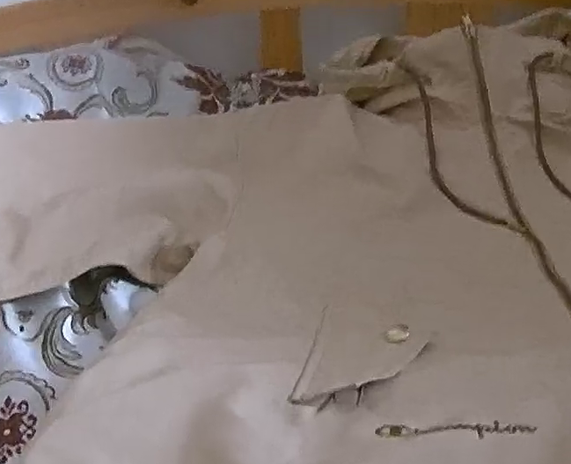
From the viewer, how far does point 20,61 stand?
0.649m

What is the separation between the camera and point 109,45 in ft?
2.347

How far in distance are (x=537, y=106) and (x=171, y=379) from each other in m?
0.448

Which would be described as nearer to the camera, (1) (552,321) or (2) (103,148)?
(1) (552,321)

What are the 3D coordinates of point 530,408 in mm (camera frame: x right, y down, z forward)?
(123, 86, 303)

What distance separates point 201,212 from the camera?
20.10 inches

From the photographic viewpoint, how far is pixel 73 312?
1.358 feet

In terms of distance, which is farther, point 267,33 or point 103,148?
point 267,33

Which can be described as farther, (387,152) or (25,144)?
(387,152)

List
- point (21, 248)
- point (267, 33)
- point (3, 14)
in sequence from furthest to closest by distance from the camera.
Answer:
1. point (267, 33)
2. point (3, 14)
3. point (21, 248)

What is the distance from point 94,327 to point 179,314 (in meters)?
0.059

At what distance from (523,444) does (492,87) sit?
41.6 centimetres

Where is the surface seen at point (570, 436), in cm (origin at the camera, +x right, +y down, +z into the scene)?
(13.5, 9.3, 27.7)

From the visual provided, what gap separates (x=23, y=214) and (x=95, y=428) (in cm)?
24.6

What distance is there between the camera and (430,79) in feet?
2.060

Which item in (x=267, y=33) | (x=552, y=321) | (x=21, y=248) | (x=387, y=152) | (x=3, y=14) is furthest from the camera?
(x=267, y=33)

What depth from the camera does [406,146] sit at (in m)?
0.594

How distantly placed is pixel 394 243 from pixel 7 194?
0.301 m

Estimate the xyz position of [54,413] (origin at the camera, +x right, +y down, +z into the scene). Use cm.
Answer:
(-11.1, 8.3, 28.9)

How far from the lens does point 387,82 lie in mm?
640

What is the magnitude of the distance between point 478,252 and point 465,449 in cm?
22.7

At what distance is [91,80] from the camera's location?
2.171ft

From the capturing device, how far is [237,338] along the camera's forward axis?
14.62 inches
